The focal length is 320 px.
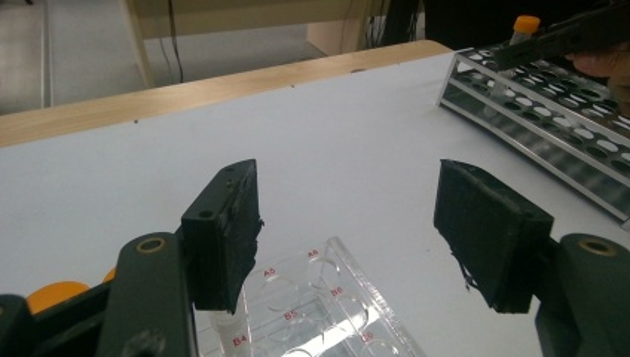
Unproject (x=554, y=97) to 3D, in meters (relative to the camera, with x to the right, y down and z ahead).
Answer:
(0.247, -0.083, 0.329)

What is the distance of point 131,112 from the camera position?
1.311 feet

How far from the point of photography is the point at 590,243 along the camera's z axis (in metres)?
0.066

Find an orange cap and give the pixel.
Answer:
(52,293)

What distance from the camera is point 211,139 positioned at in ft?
1.129

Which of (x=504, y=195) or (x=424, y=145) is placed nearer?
(x=504, y=195)

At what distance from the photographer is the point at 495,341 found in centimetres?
21.6

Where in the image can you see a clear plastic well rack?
(327, 298)

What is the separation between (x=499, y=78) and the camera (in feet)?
1.171

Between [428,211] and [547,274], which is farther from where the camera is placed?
[428,211]

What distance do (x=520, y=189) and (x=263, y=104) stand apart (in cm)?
30.3

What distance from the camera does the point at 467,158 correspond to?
359mm

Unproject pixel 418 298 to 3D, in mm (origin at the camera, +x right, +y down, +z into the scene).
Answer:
(75, 87, 234)

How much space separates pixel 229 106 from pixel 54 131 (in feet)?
0.641

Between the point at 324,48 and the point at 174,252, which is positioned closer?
the point at 174,252

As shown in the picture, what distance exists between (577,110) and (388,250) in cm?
23.7

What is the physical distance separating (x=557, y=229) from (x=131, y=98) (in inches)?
19.85

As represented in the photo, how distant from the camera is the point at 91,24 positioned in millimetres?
2243

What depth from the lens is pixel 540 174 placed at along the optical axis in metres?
0.348
